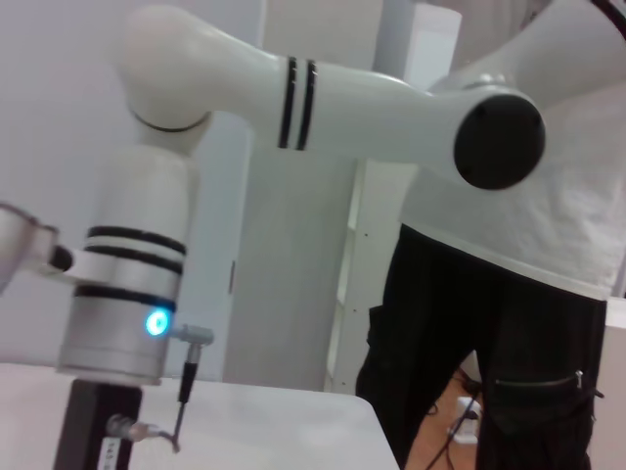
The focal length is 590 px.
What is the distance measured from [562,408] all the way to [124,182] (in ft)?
2.44

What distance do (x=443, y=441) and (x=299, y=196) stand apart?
966mm

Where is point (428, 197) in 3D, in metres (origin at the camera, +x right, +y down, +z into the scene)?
(0.205, -0.068, 1.001)

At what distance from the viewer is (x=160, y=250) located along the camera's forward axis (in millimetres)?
387

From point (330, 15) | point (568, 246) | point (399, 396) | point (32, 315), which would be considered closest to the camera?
point (32, 315)

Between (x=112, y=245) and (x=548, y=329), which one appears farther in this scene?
(x=548, y=329)

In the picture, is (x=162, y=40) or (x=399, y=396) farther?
(x=399, y=396)

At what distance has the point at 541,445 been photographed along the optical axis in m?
0.89

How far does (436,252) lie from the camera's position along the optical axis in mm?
1013

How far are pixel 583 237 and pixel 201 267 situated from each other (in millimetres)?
537

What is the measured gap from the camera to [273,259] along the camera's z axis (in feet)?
5.91

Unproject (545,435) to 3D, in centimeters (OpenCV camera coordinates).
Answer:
(35.0, 29.0, 88.4)

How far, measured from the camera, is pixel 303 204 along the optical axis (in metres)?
1.78

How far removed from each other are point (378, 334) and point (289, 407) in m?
0.41

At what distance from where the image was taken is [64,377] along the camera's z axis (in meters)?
0.72

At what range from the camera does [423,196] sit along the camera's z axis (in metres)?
1.01

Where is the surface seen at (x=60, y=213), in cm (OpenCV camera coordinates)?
(-28.9, -2.8, 70.3)

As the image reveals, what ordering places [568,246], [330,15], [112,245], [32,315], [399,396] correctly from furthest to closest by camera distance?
[330,15] → [399,396] → [568,246] → [32,315] → [112,245]

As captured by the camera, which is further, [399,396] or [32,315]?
[399,396]

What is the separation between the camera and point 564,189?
0.85 meters

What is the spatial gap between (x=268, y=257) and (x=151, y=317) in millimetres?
1423

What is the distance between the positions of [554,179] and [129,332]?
2.240 ft

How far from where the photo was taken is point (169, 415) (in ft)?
2.17
